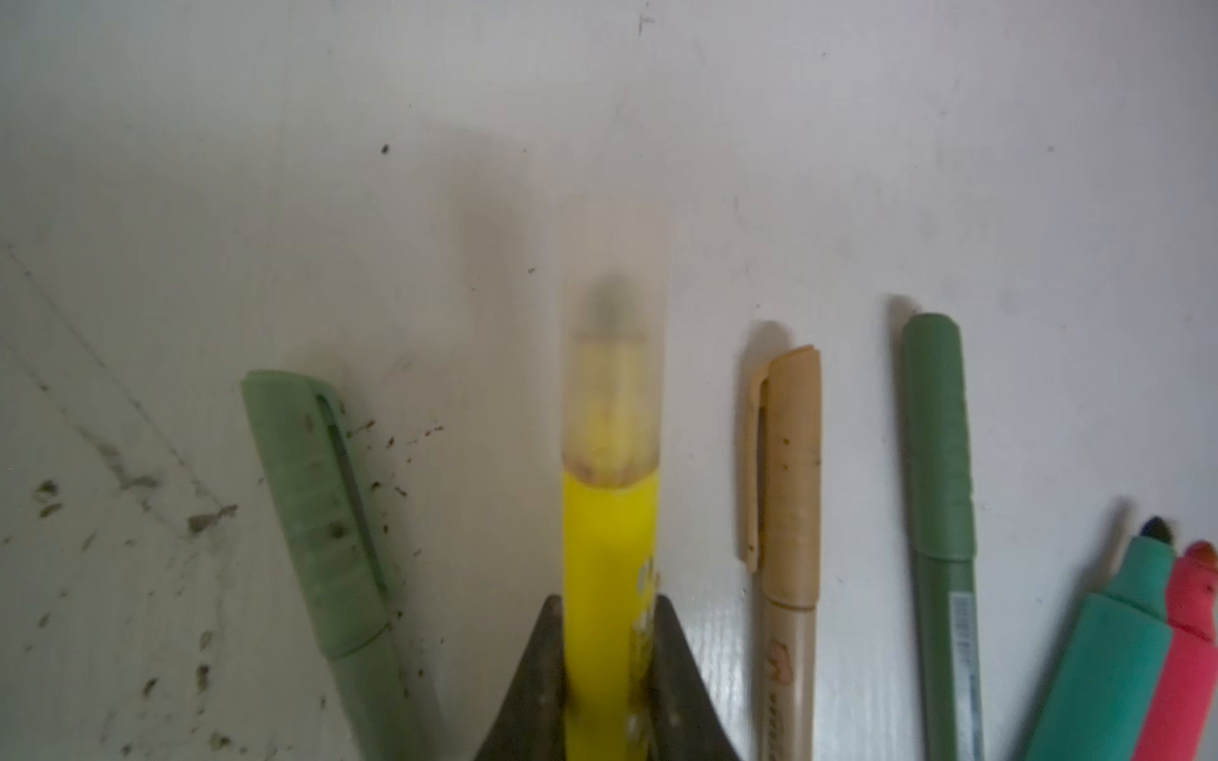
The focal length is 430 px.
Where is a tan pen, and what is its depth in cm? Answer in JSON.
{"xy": [784, 392], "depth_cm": 10.4}
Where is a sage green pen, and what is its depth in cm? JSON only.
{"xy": [294, 408], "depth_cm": 9.1}
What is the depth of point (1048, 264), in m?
0.127
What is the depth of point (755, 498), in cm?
10.6
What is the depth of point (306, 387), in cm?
9.4
